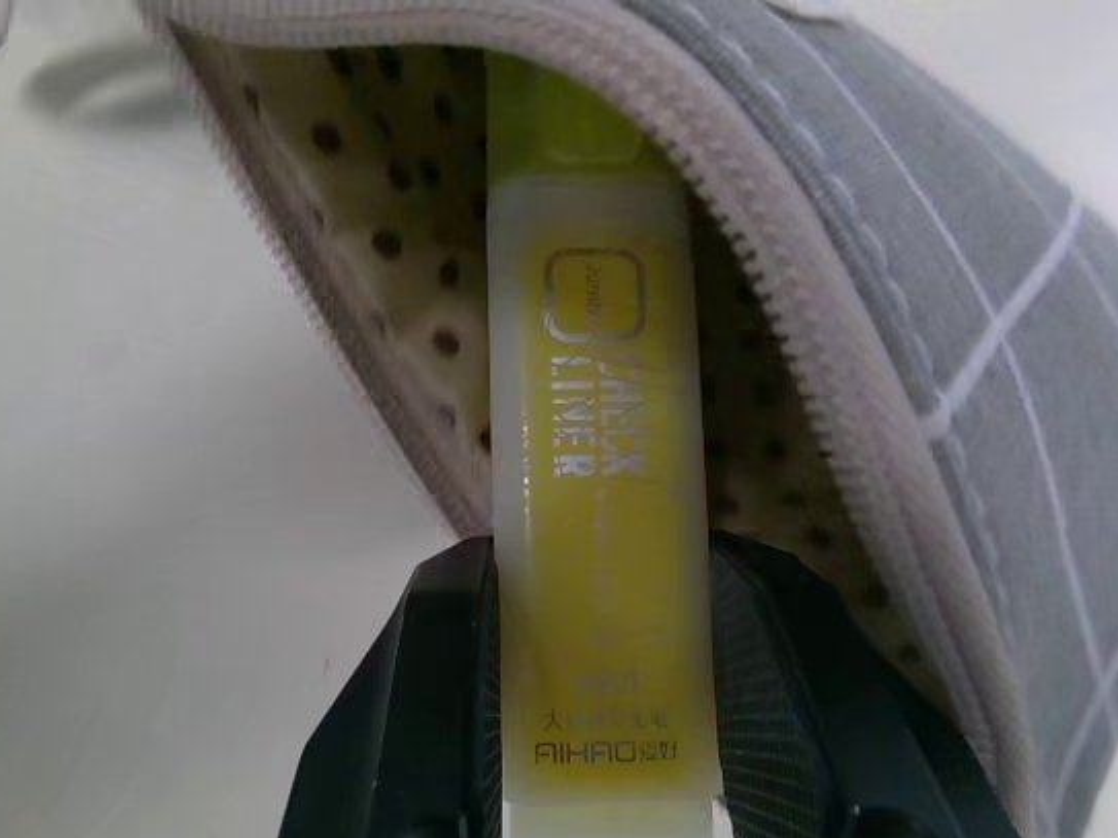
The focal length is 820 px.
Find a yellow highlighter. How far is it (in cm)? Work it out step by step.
Pixel: (598, 472)
Opposite edges: (493, 457), (703, 449)
Size in pixels = sqrt((703 - 493)**2 + (457 - 449)**2) = 210 px
Real size ~ 2.3 cm
Depth = focal length * real size / size in pixels = 820 * 2.3 / 210 = 9.0 cm
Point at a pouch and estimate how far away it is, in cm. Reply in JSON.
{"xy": [948, 351], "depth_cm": 7.4}
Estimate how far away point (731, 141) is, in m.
0.06
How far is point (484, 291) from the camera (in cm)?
11.0
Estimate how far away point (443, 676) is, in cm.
7.0
